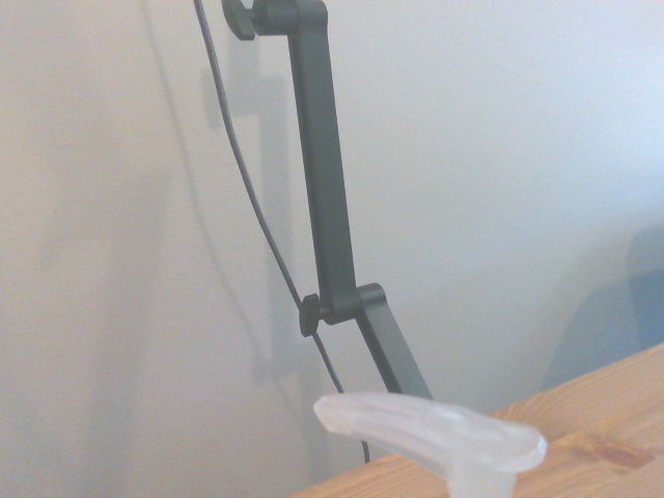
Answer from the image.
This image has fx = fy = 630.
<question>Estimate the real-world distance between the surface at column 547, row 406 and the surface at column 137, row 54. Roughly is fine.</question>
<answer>42 centimetres</answer>
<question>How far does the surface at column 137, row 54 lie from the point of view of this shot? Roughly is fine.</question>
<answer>51 centimetres</answer>
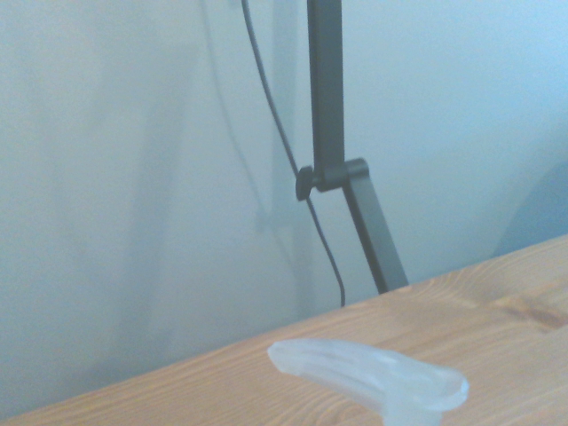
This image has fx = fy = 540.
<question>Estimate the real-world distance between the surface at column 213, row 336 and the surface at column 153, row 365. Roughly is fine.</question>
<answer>9 centimetres</answer>
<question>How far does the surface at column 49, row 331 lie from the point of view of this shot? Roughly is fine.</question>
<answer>64 centimetres</answer>
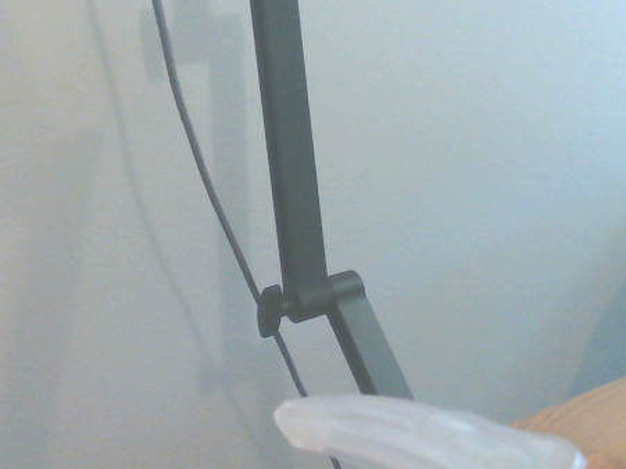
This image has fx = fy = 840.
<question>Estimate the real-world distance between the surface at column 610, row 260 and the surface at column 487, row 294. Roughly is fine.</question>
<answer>19 centimetres</answer>
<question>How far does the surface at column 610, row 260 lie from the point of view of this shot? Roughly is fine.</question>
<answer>98 centimetres</answer>
